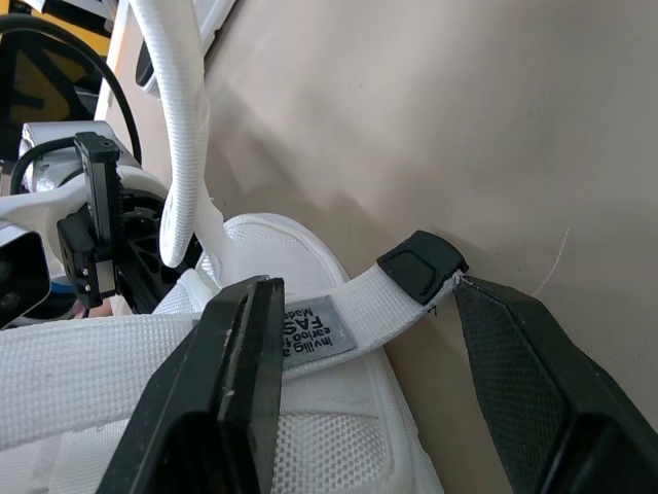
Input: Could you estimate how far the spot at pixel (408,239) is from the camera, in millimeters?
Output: 116 millimeters
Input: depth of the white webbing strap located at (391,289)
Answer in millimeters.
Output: 110 millimeters
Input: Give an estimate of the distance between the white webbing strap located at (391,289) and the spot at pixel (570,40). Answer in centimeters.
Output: 7.7 centimeters
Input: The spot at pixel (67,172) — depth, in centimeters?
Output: 20.6 centimeters
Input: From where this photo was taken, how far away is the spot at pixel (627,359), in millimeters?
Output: 78 millimeters
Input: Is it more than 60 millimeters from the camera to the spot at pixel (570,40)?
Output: yes
